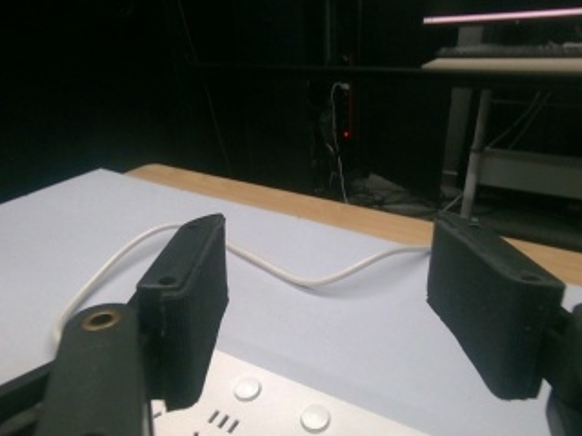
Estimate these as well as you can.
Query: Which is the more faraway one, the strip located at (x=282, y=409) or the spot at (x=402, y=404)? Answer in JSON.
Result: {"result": "spot at (x=402, y=404)"}
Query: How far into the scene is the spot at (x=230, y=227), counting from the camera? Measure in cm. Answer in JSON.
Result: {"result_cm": 45.6}
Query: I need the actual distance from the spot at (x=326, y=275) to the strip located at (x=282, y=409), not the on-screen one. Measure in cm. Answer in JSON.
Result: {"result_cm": 16.8}
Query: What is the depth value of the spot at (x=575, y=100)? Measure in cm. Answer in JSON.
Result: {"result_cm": 150.5}
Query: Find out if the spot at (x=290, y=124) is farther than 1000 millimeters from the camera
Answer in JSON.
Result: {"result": true}
